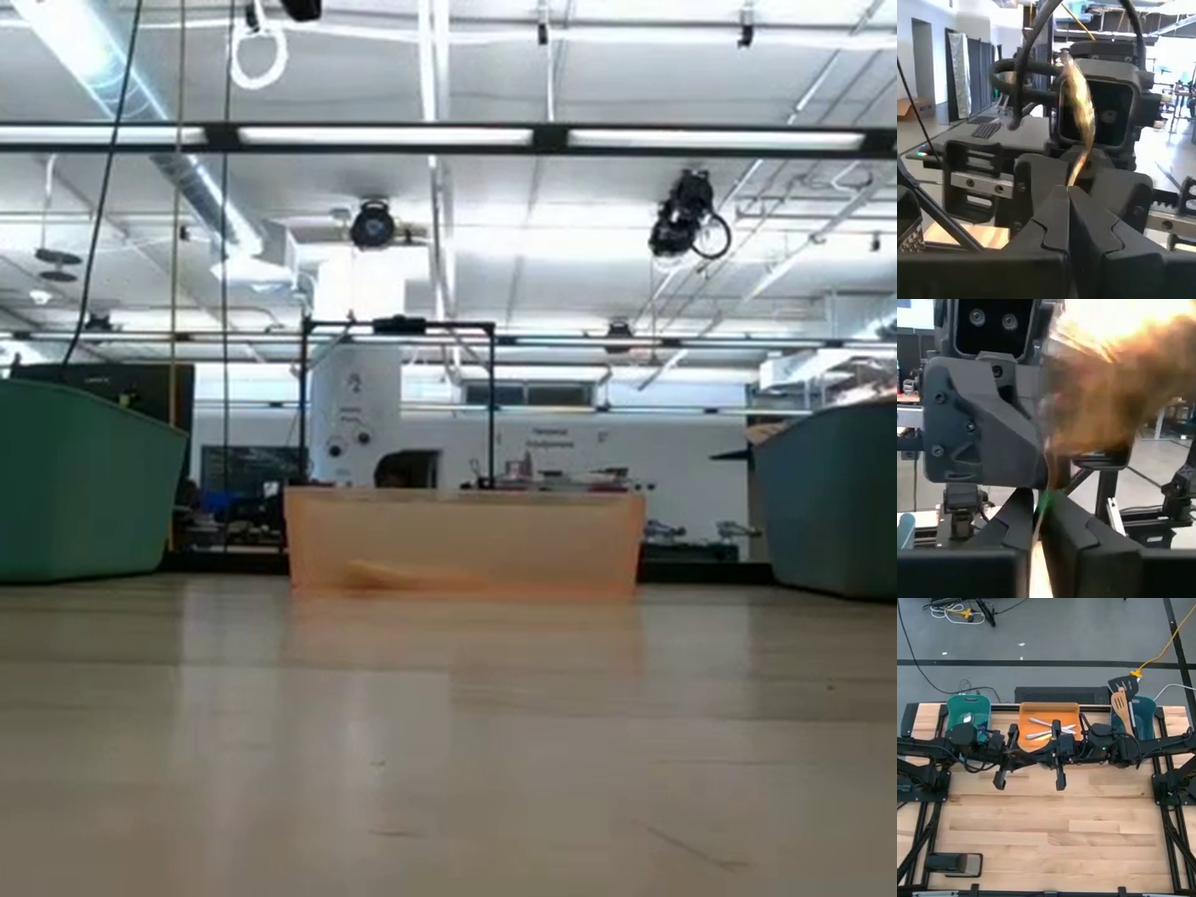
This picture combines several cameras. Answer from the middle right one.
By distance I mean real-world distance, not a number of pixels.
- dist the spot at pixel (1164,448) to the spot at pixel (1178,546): 302.4 cm
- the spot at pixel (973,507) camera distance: 58.8 cm
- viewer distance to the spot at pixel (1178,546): 227.6 cm
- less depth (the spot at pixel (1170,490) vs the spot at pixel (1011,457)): The spot at pixel (1011,457)
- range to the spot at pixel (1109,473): 70.0 cm
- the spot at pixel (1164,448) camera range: 501.9 cm
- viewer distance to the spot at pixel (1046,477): 8.0 cm
